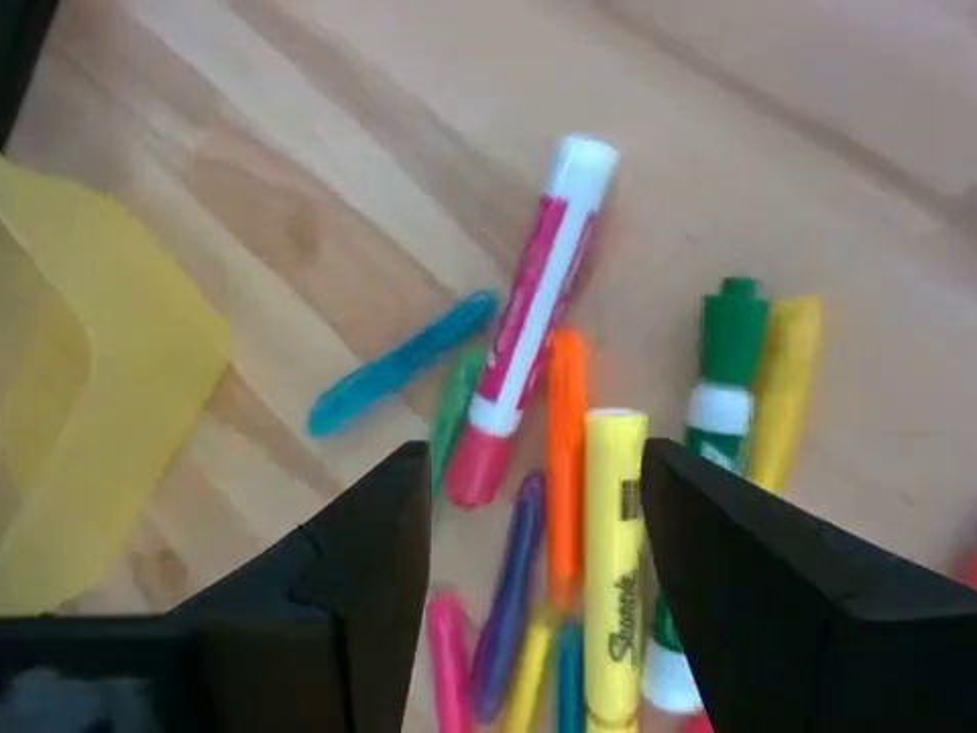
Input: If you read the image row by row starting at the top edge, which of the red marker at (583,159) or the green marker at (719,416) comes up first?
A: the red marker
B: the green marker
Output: A
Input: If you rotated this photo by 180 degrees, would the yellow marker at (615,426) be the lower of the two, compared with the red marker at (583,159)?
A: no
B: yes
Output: A
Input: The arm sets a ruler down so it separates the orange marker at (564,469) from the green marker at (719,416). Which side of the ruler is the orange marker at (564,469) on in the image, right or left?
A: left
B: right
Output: A
